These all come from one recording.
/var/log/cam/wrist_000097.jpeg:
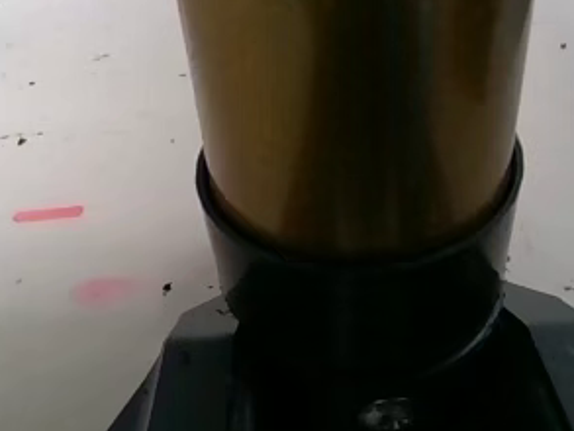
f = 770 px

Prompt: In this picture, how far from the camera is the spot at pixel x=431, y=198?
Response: I'd say 6.1 centimeters.

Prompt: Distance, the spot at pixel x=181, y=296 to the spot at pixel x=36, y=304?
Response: It's about 2.1 centimeters.

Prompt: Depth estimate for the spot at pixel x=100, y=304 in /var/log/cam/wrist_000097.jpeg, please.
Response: Roughly 10.8 centimeters.

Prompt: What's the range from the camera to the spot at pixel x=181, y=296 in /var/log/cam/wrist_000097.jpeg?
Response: Looks like 10.8 centimeters.

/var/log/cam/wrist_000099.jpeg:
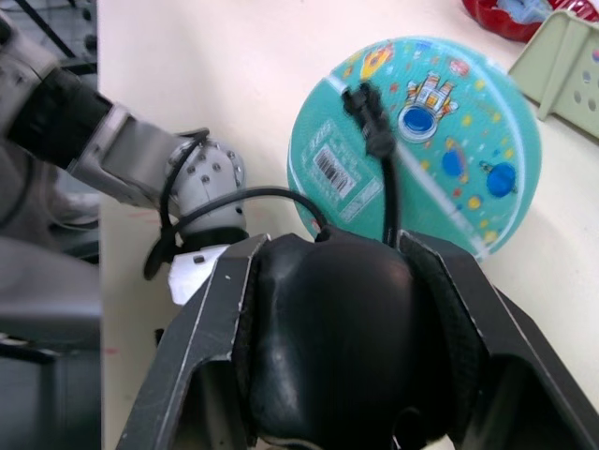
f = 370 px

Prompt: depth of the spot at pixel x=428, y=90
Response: About 21.1 centimeters from the camera.

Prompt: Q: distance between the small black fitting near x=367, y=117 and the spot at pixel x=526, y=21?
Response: Best guess: 54.4 centimeters.

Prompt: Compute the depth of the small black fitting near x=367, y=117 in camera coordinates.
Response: Looks like 18.5 centimeters.

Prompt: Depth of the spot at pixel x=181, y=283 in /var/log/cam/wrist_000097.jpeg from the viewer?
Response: Around 11.0 centimeters.

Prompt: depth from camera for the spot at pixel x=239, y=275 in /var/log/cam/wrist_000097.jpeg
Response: Maybe 7.1 centimeters.

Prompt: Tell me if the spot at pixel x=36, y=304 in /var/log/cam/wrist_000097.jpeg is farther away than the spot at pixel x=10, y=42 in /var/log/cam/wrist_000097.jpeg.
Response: No.

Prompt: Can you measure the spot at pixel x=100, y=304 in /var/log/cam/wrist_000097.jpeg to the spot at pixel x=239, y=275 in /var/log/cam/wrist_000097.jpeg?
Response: Best guess: 4.3 centimeters.

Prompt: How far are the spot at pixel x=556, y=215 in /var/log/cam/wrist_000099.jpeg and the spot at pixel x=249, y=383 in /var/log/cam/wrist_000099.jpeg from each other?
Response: Estimated: 40.1 centimeters.

